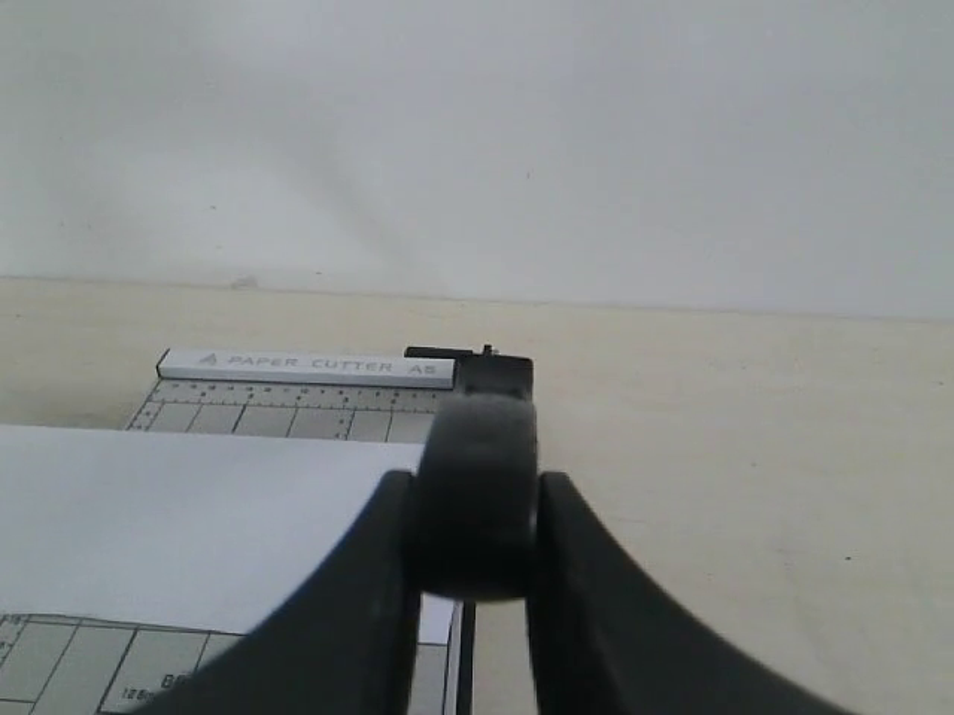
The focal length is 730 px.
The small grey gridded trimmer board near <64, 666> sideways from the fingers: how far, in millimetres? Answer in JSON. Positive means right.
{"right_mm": -146}
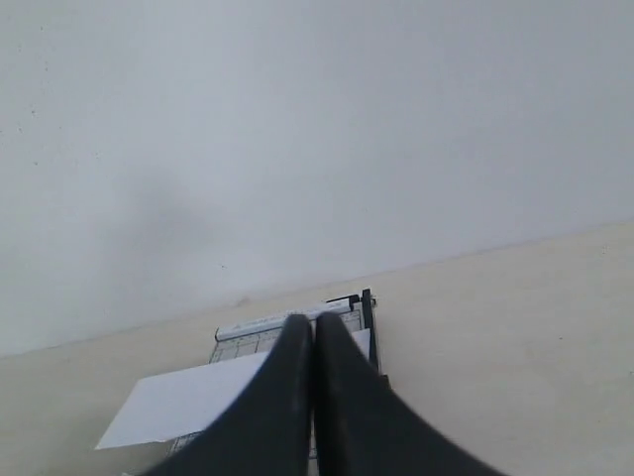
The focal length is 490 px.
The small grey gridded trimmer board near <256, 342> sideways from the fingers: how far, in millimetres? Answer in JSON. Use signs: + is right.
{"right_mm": -62}
